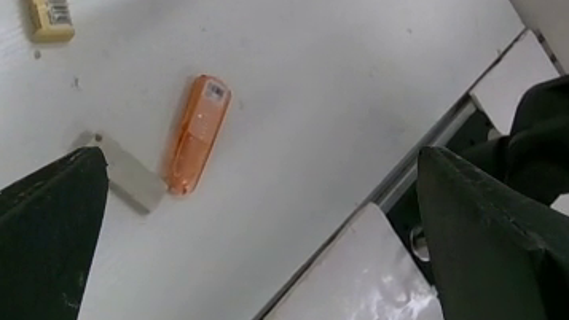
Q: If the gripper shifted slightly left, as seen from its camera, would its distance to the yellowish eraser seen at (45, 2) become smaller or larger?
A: Smaller
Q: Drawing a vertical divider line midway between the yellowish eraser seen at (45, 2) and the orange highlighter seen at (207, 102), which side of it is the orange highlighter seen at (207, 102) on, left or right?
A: Right
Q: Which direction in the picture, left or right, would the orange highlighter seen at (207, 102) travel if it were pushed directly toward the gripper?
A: Right
